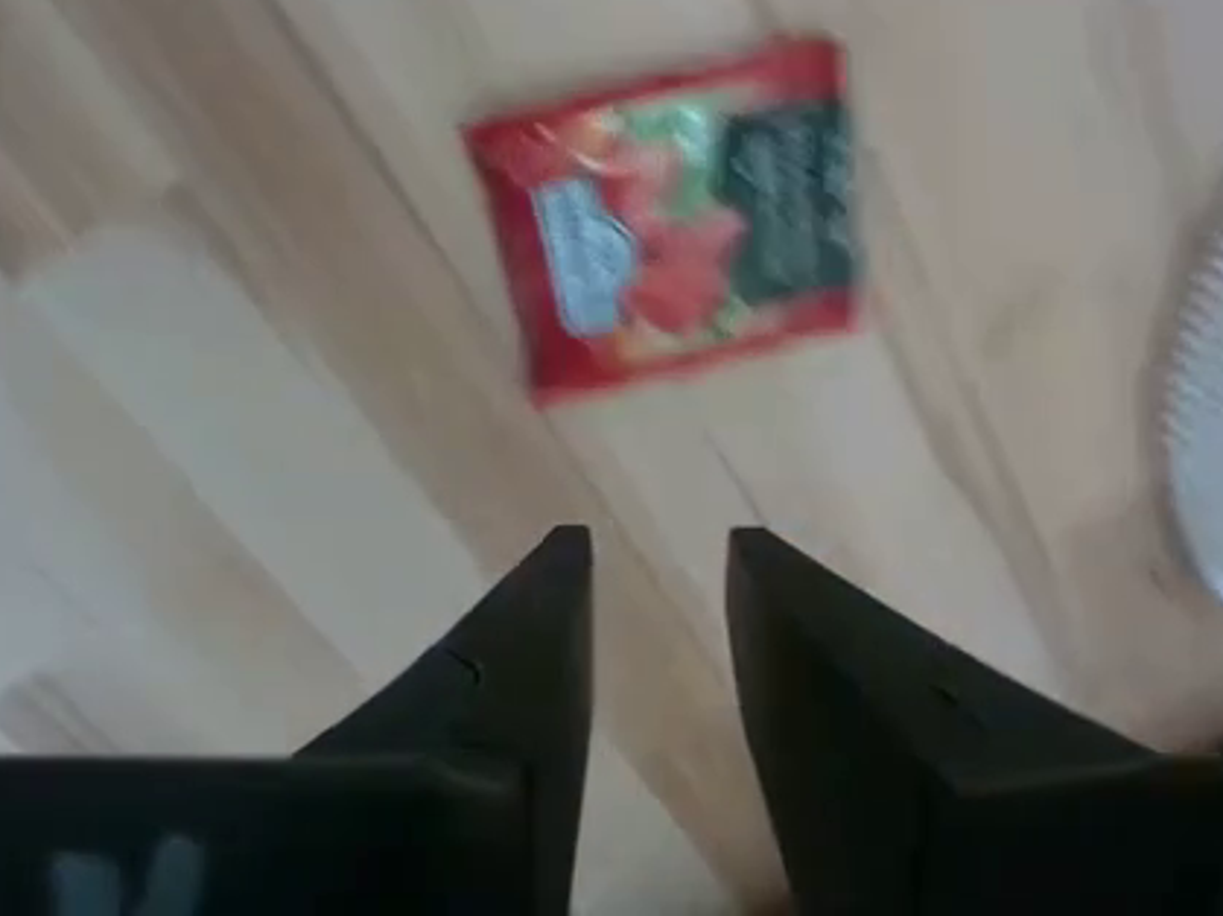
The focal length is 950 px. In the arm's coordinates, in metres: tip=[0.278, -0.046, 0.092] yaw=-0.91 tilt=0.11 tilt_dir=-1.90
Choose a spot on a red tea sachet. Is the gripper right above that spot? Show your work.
Red tea sachet: pixel (666, 185)
Spot straight below the gripper: (591, 271)
Offset right in the image ≈ 0.016 m
Offset up in the image ≈ 0.018 m
Image right, in the arm's axes = (cos(yaw), sin(yaw)) = (cos(-0.91), sin(-0.91)) = (0.614, -0.790)
Image up, in the arm's axes = (-sin(yaw), cos(yaw)) = (0.790, 0.614)
Move = offset right × image right + offset up × image up = 0.016 × (0.614, -0.790) + 0.018 × (0.790, 0.614) = (0.024, -0.002) m
New position = tip + move = (0.278, -0.046) + (0.024, -0.002) = (0.302, -0.048) m
Distance to move = √(0.024² + (-0.002)²) = 0.024 m
Lined up (within 0.02 m)? 0.024 ≥ 0.02, so no
